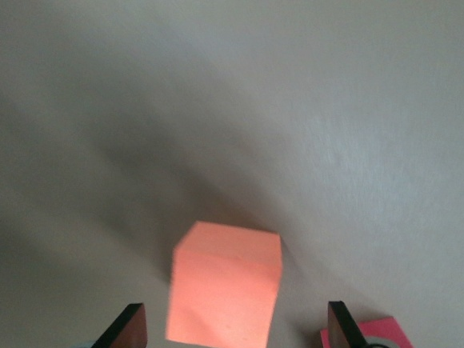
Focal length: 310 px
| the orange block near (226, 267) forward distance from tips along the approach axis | 9 millimetres |
